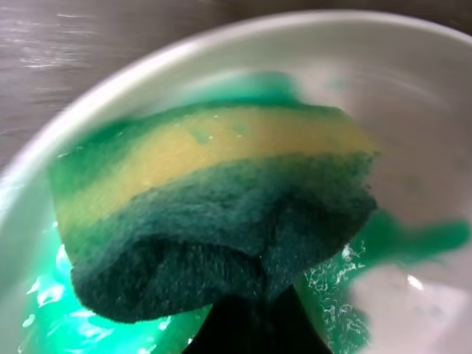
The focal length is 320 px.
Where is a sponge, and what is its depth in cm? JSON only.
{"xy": [211, 196], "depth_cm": 8.2}
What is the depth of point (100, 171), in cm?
8.2
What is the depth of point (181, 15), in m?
0.075
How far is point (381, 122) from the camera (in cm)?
9.4
